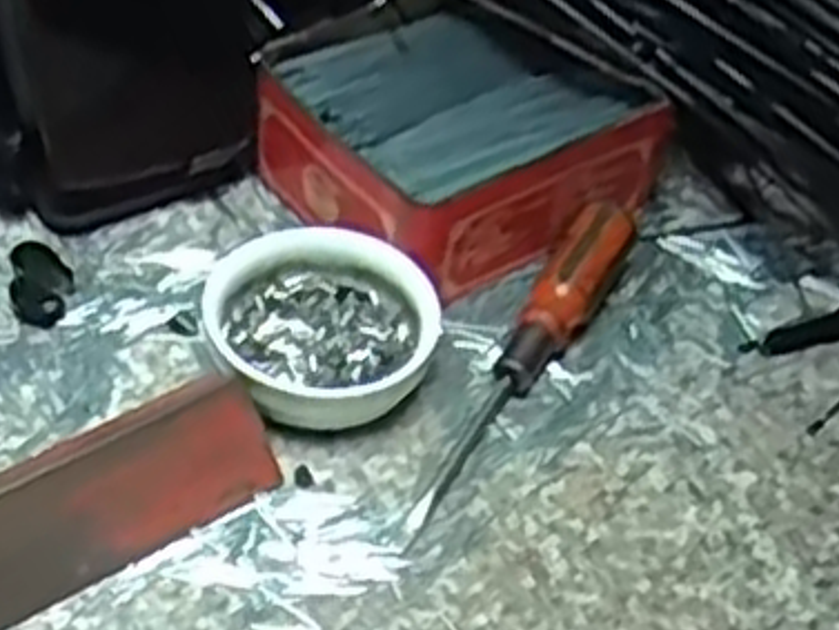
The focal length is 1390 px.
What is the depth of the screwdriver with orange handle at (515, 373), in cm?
44.1
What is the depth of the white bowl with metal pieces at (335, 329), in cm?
44.1
